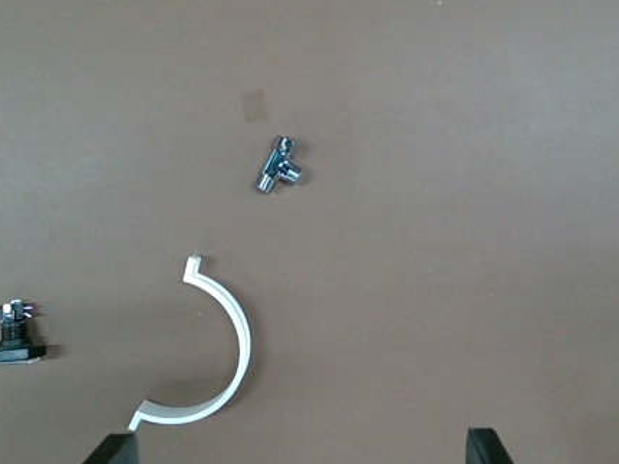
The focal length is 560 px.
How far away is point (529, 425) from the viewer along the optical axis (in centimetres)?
58.3

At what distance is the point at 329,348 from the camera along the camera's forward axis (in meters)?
0.590

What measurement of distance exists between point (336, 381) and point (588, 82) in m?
0.406

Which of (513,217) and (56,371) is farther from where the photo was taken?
(56,371)

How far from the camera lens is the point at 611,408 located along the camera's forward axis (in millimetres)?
576

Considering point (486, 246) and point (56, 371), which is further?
point (56, 371)

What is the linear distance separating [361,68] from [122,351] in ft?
1.276

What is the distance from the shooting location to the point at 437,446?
0.591 meters

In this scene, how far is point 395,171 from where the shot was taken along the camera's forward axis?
0.572 metres

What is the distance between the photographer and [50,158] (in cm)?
59.3

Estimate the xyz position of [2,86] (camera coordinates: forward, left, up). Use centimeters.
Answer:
(59.0, 31.7, 15.0)

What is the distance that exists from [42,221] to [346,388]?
1.201 ft

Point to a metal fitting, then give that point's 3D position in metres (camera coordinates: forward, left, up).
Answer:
(282, 167), at (0.566, 0.027, 0.065)

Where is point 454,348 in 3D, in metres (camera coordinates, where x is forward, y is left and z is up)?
(0.582, -0.154, -0.123)

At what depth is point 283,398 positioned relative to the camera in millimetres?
597

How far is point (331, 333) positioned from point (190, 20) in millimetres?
354

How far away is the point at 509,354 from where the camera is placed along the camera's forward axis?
579 millimetres
